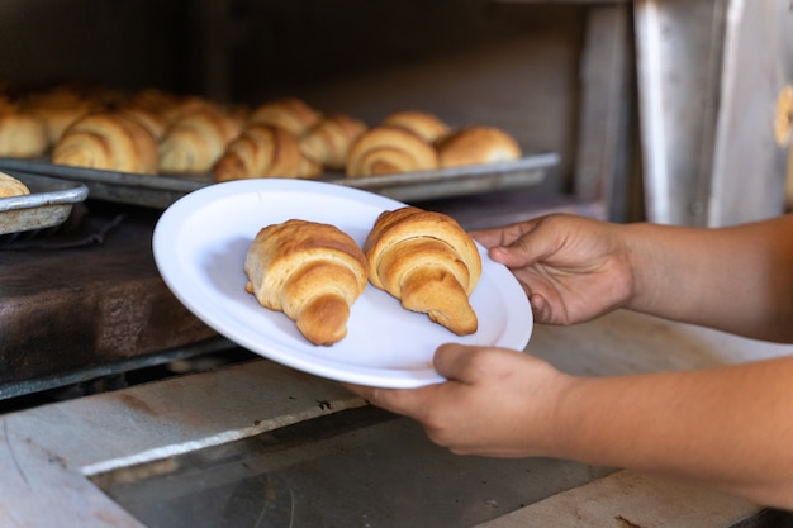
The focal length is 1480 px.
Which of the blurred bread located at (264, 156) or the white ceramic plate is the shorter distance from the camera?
The white ceramic plate
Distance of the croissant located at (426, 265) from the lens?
Roughly 95.0cm
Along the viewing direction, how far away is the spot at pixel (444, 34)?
Roughly 177.5cm
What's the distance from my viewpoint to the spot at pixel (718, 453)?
Roughly 83.5cm
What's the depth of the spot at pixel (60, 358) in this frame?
Roughly 104.1cm
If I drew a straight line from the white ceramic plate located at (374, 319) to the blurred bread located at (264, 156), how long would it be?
Roughly 50.3cm
